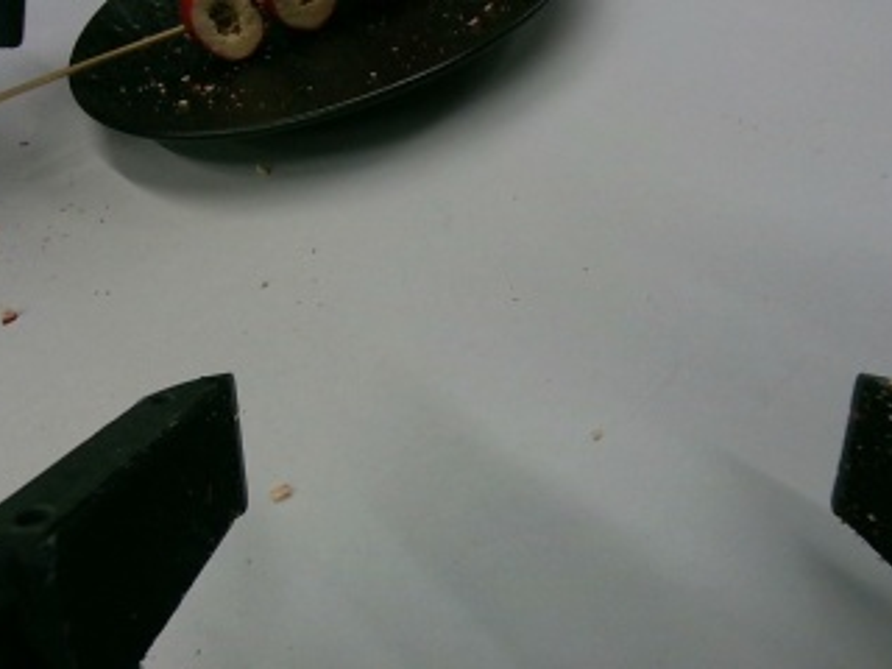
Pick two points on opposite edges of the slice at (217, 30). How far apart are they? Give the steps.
Actual size ≈ 2.7 cm
Opposite edges: (188, 30), (263, 30)
Size in the image = 263 − 188 = 75 px
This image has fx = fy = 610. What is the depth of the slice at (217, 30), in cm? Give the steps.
Depth = focal length × actual size / size in the image = 610 × 2.7 / 75 = 22.0 cm
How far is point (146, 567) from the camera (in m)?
0.067
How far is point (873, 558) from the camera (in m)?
0.102
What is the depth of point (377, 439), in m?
0.134
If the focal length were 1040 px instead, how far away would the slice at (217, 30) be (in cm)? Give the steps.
Depth = focal length × actual size / size in the image = 1040 × 2.7 / 75 = 37.4 cm
